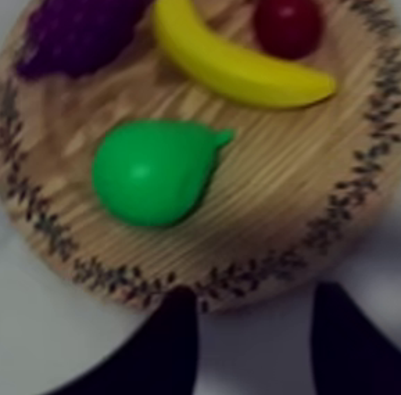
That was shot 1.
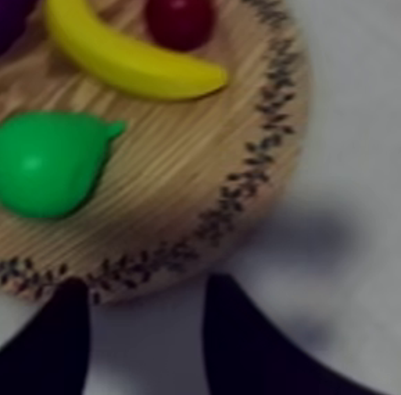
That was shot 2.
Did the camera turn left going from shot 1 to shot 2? no
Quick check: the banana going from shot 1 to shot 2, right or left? left
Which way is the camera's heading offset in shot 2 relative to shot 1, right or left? right
